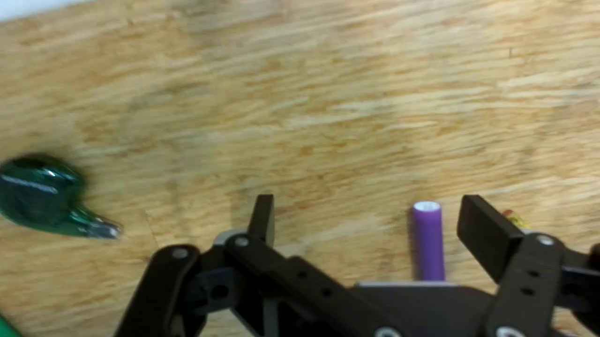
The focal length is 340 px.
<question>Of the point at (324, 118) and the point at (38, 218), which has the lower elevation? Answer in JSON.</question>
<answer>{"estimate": "point at (324, 118)"}</answer>
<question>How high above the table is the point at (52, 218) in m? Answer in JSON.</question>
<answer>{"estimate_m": 0.020}</answer>
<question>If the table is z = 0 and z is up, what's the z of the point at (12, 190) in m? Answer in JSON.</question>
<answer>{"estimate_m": 0.024}</answer>
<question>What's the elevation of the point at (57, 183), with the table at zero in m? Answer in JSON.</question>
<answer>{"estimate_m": 0.017}</answer>
